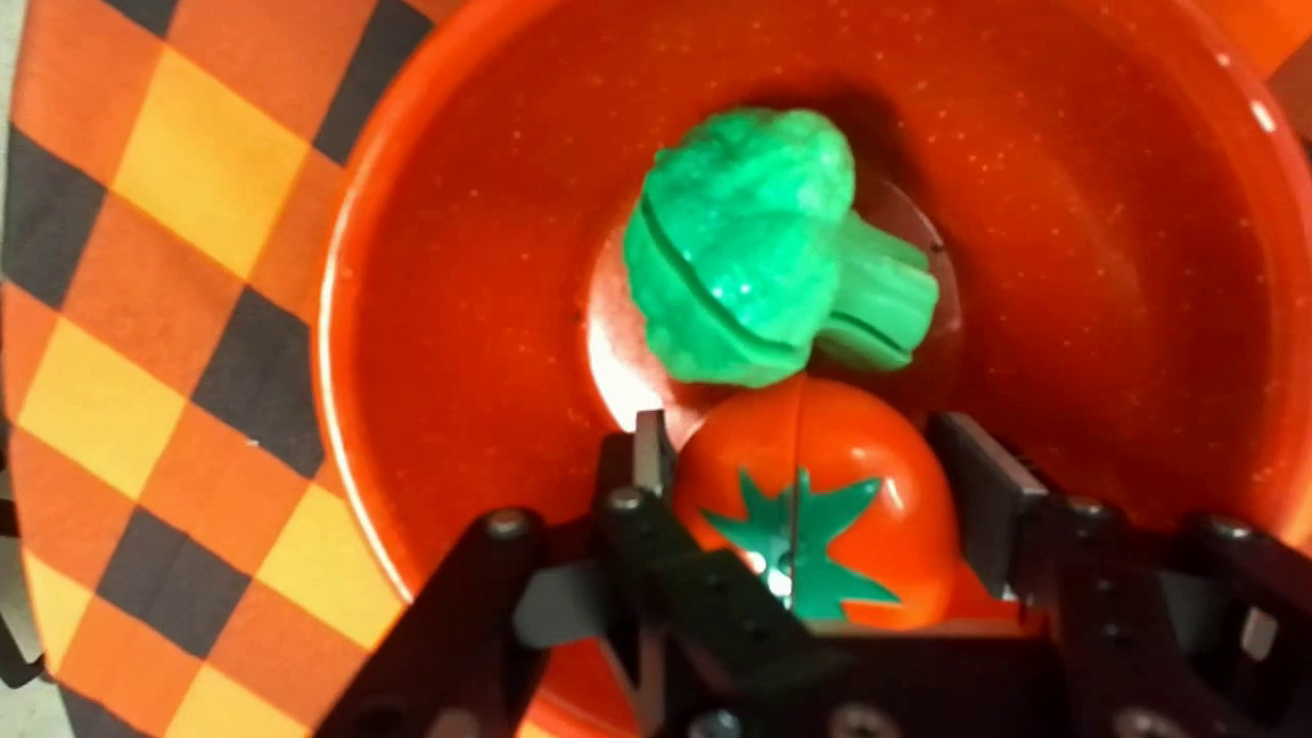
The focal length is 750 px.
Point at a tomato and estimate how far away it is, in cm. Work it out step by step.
Position in the image: (808, 478)
Edges: (710, 414), (953, 589)
Apparent size = √((953 - 710)² + (589 - 414)²) = 299 px
Physical size ≈ 5.7 cm
Distance from the camera = focal length × physical size / apparent size = 750 × 5.7 / 299 = 14.3 cm
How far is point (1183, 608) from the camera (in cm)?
11.5
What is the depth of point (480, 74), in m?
0.146
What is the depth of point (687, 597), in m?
0.095
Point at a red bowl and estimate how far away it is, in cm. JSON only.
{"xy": [1081, 300], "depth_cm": 15.4}
